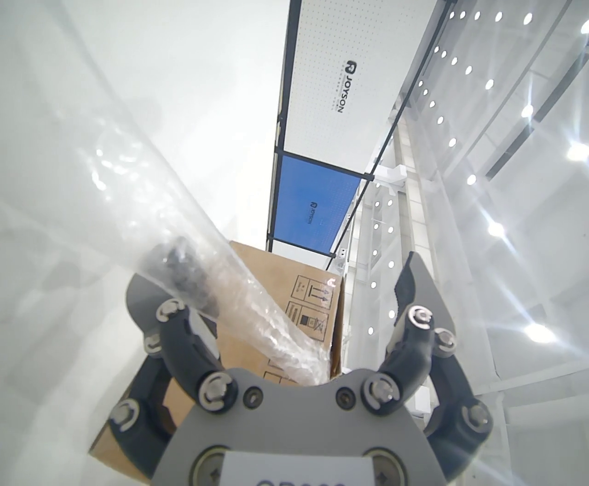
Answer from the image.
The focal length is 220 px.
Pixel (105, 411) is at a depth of 0.156 m.
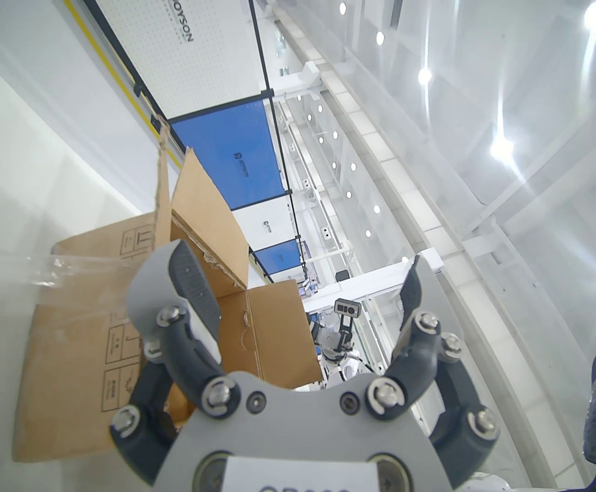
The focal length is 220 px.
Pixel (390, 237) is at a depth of 6.183 m.
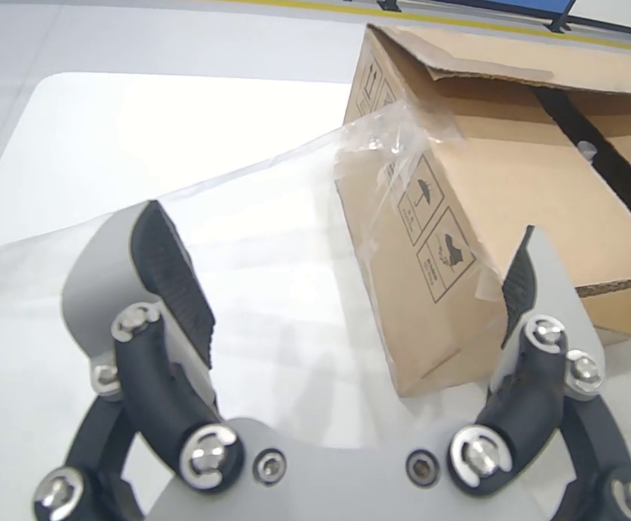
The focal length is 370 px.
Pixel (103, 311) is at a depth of 0.084 m.
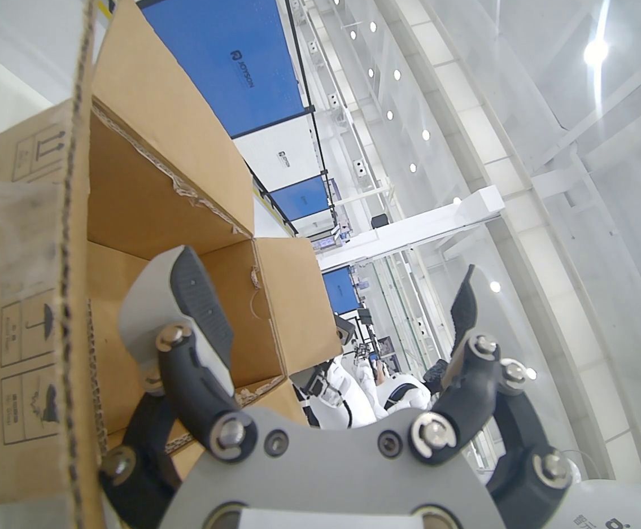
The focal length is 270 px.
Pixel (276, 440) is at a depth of 0.063 m.
